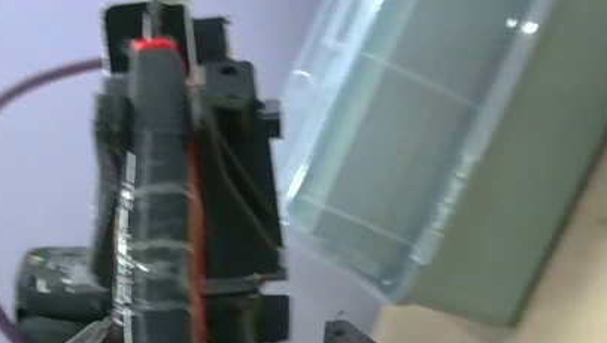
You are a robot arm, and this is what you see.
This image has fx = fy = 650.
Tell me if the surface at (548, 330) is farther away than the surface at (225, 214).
Yep.
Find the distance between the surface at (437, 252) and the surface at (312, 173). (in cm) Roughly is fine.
11 cm.
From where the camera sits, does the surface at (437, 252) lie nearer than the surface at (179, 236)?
Nope.
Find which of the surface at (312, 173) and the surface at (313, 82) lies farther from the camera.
The surface at (313, 82).
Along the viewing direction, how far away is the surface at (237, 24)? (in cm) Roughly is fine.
73 cm.
